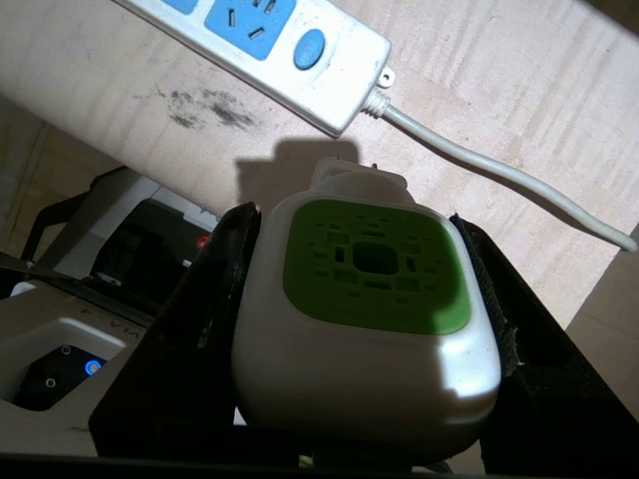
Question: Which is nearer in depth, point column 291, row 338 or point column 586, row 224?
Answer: Point column 291, row 338.

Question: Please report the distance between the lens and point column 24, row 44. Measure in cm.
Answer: 21.7 cm.

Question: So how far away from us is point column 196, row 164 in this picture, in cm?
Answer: 23.1 cm.

